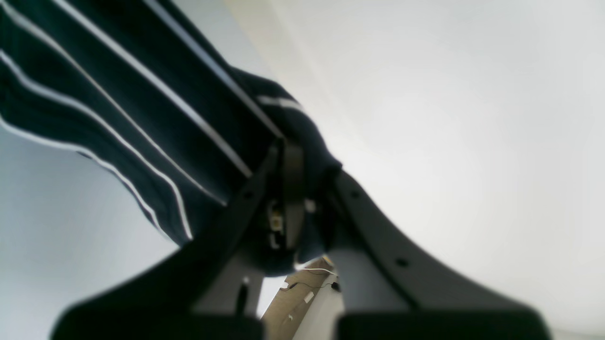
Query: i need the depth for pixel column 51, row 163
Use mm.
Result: Looking through the camera, pixel column 51, row 163 is about 375 millimeters away.
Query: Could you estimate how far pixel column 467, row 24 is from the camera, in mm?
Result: From the lens, pixel column 467, row 24 is about 419 millimeters away.
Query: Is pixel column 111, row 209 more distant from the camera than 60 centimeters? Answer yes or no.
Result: no
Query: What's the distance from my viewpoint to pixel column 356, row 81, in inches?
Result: Pixel column 356, row 81 has a depth from the camera of 23.1 inches.
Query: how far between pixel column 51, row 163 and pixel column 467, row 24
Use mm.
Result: Pixel column 51, row 163 and pixel column 467, row 24 are 678 millimeters apart.
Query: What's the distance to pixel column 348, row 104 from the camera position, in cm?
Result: Pixel column 348, row 104 sits 64.2 centimeters from the camera.
